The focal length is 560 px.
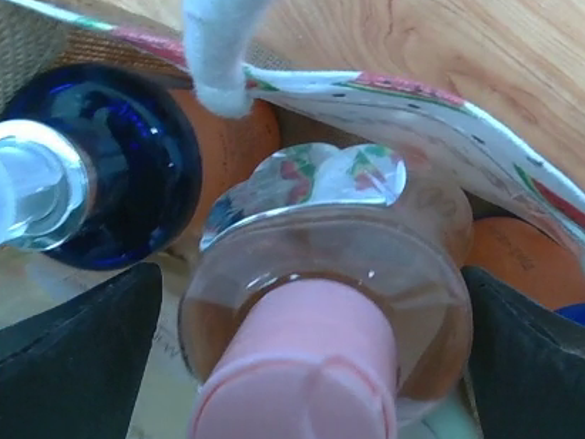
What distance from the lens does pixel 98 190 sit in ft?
0.412

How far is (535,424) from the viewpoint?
0.304 ft

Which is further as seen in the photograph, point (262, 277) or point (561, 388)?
point (262, 277)

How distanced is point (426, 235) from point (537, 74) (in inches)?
6.87

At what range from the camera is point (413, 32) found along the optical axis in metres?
0.252

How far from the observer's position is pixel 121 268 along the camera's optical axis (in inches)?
6.00

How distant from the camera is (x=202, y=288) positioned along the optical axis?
0.386 feet

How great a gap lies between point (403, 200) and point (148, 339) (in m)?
0.076

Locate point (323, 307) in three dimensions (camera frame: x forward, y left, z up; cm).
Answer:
(9.4, -0.5, -1.5)

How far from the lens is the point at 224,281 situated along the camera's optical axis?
11.6cm

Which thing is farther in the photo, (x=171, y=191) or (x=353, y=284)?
(x=171, y=191)

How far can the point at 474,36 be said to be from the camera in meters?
0.248

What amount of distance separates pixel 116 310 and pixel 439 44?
0.193 metres

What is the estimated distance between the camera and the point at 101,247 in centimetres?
14.4

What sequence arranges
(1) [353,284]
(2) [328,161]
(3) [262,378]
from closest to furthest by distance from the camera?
(3) [262,378] → (1) [353,284] → (2) [328,161]

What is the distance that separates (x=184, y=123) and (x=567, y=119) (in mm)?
188

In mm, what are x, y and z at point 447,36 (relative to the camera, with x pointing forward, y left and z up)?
(250, -72, 85)

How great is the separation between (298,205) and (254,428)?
0.050 m

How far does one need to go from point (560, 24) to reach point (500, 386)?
0.194 meters

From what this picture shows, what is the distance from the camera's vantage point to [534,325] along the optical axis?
0.097 meters

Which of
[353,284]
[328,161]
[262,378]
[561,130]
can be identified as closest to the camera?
[262,378]

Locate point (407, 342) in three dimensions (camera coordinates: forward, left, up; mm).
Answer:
(111, -23, -25)

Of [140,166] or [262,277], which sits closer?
[262,277]
